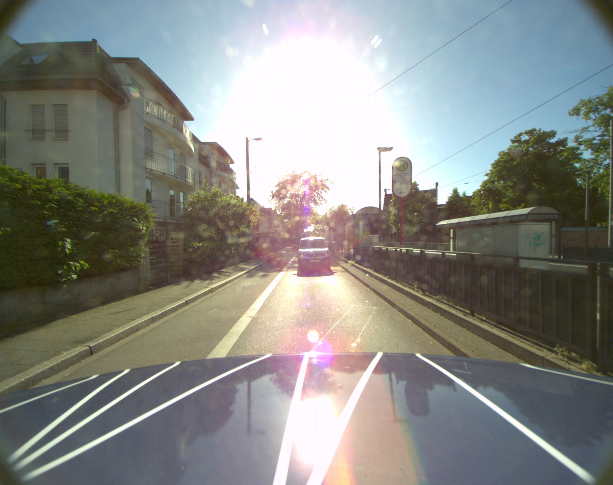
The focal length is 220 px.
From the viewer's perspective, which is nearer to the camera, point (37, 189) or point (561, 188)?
point (37, 189)

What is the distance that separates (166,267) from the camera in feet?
23.9

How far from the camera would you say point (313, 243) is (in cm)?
1414

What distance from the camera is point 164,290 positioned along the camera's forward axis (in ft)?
23.0

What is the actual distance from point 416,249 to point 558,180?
31.8 metres

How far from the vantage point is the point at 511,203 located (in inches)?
1304

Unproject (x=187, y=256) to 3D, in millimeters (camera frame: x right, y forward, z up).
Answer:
(-5006, 8958, -489)

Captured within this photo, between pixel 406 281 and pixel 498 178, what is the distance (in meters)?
45.9

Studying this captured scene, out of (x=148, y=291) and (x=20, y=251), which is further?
(x=148, y=291)

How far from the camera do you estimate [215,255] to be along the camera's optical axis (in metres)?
10.9

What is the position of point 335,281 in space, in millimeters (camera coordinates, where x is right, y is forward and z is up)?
(1127, 8702, -1479)

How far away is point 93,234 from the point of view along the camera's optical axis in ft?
15.3

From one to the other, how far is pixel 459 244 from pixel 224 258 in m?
11.1

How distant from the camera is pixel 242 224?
1546cm

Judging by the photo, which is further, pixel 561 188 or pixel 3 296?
pixel 561 188

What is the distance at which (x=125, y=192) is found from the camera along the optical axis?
1112 centimetres

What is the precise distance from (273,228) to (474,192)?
148 ft

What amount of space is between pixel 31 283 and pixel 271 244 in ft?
79.9

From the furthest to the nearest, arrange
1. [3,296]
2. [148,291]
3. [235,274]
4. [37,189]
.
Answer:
[235,274], [148,291], [37,189], [3,296]

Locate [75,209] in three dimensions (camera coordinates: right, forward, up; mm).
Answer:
(-4608, 4272, 693)

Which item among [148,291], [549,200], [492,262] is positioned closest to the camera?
[492,262]

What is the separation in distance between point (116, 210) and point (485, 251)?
758cm

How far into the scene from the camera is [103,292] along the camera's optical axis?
5.01 meters
